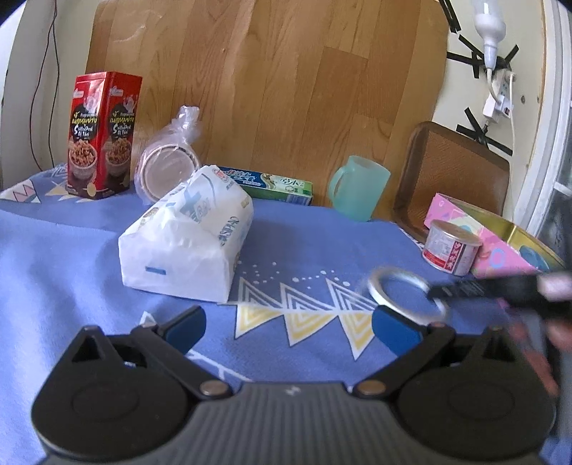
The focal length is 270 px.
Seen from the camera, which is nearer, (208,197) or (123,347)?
(123,347)

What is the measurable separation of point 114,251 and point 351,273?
9.42 inches

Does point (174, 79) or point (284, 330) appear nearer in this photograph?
point (284, 330)

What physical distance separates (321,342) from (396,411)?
135mm

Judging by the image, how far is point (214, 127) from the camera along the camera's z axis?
46.2 cm

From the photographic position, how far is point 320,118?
1.546 feet

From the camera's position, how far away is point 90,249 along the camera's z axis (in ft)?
0.66

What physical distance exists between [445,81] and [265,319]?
61.1 centimetres

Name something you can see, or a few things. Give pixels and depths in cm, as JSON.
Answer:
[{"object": "worktop", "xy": [72, 258], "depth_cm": 18.1}, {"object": "white tissue pack", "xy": [186, 233], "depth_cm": 16.8}, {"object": "red snack box", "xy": [102, 134], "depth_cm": 27.8}]

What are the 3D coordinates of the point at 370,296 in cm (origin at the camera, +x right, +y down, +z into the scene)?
(7.5, 4.8, 24.8)

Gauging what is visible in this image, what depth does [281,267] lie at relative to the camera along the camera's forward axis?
0.26 metres

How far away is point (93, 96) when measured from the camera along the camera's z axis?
24.8cm

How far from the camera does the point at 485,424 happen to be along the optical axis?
3.7 centimetres

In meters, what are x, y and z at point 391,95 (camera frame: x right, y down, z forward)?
(0.200, -0.308, 0.453)

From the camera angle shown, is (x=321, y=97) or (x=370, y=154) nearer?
(x=321, y=97)

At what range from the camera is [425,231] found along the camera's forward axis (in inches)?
20.06

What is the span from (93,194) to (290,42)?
430mm

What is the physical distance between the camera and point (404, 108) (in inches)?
18.38
